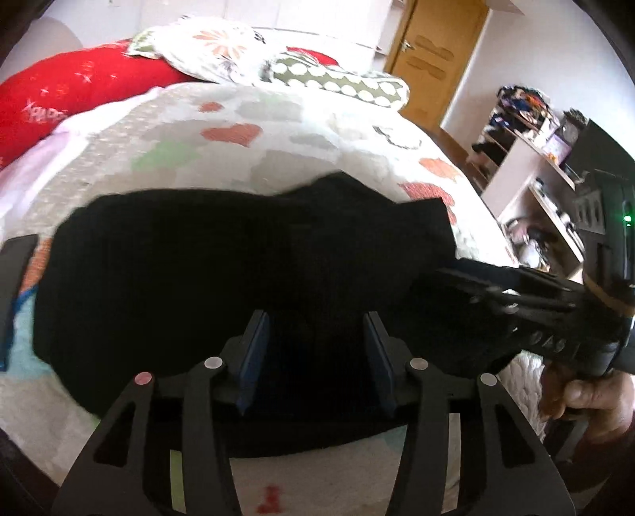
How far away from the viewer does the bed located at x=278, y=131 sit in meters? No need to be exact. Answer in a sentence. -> The camera's distance to the bed located at x=278, y=131 comes out to 0.32 m.
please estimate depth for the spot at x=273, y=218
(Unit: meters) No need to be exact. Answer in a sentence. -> The camera's distance to the spot at x=273, y=218 comes out to 0.16 m.
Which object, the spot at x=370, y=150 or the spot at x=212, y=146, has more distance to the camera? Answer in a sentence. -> Of the spot at x=370, y=150 and the spot at x=212, y=146, the camera is farther from the spot at x=370, y=150.
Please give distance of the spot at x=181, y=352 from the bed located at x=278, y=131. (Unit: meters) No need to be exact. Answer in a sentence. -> The estimated distance from the bed located at x=278, y=131 to the spot at x=181, y=352 is 0.31 m.
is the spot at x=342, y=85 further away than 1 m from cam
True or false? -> False
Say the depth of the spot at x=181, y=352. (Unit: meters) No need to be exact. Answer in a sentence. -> The camera sees the spot at x=181, y=352 at a depth of 0.11 m.
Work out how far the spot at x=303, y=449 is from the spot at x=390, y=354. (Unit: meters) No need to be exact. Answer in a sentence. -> A straight line from the spot at x=303, y=449 to the spot at x=390, y=354 would be 0.07 m long.
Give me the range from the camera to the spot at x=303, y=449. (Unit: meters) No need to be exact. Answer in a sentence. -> The camera sees the spot at x=303, y=449 at a depth of 0.10 m.
